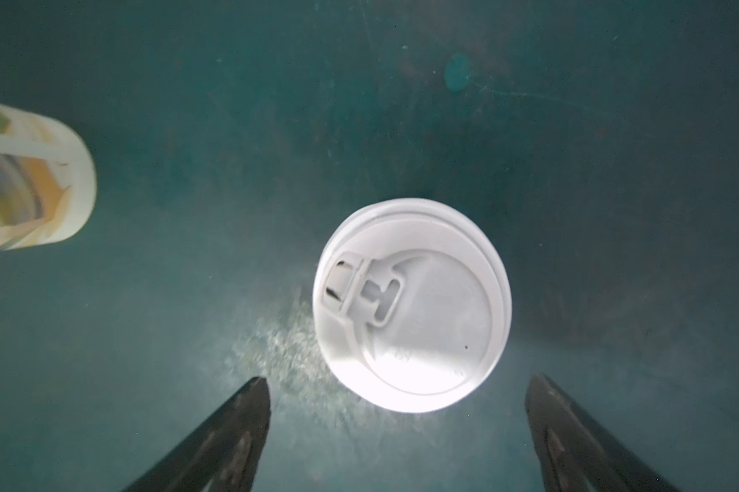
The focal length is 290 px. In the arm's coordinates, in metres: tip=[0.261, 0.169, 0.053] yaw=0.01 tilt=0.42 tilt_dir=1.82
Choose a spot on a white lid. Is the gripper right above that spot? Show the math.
White lid: pixel (394, 306)
Going straight down, the gripper lands at: (395, 364)
Gap right in the picture ≈ -0.001 m
Gap up in the picture ≈ 0.023 m
Picture right, in the arm's axes = (cos(yaw), sin(yaw)) = (cos(0.01), sin(0.01)) = (1.000, 0.010)
Picture up, in the arm's axes = (-sin(yaw), cos(yaw)) = (-0.010, 1.000)
Move = gap right × picture right + gap up × picture up = -0.001 × (1.000, 0.010) + 0.023 × (-0.010, 1.000) = (-0.001, 0.023) m
Goal = tip + move = (0.261, 0.169) + (-0.001, 0.023) = (0.260, 0.192) m
Distance to move = √((-0.001)² + 0.023²) = 0.023 m
Lined up (within 0.02 m)? 0.023 ≥ 0.02, so no
